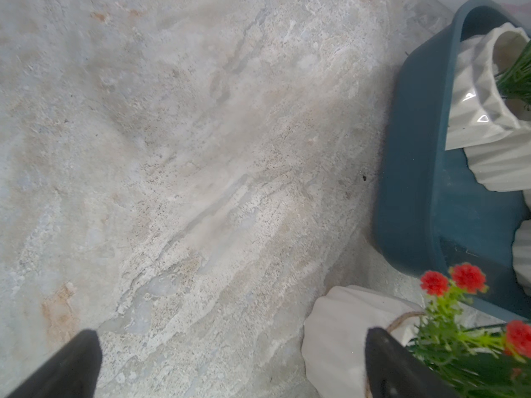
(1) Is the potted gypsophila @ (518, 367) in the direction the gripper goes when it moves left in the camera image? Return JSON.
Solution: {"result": "no"}
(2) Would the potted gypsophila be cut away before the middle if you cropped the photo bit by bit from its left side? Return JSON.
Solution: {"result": "no"}
